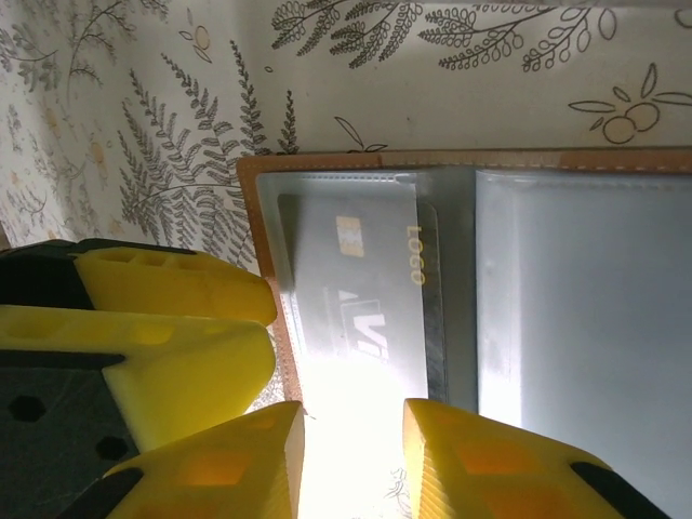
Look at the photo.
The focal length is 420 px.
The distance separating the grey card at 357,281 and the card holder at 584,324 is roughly 5.8 centimeters.
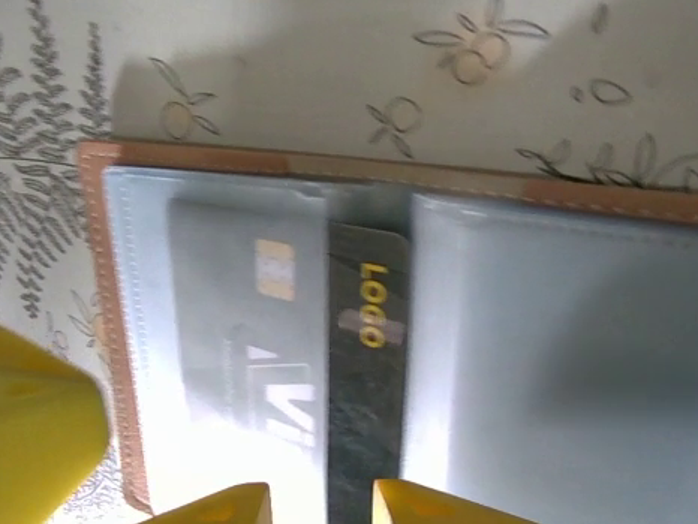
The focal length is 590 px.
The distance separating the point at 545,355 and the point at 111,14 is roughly 11.1 centimeters.
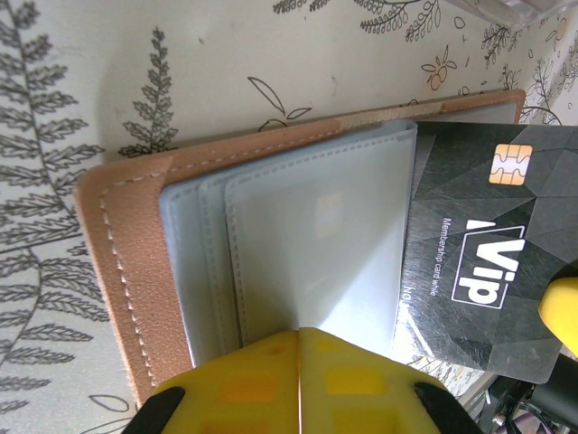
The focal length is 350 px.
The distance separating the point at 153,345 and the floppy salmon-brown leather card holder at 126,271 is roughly 1.8 centimeters.
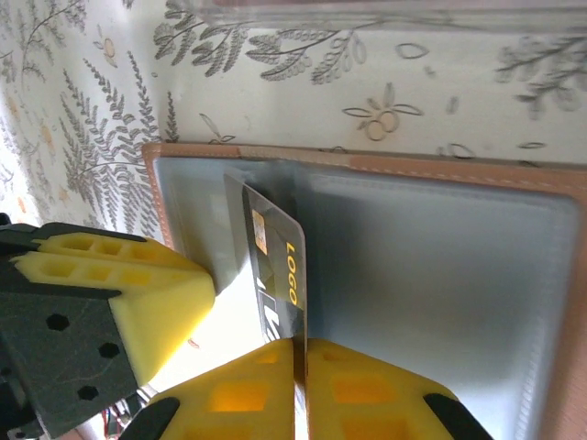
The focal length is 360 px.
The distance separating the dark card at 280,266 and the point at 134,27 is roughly 10.9 centimeters.
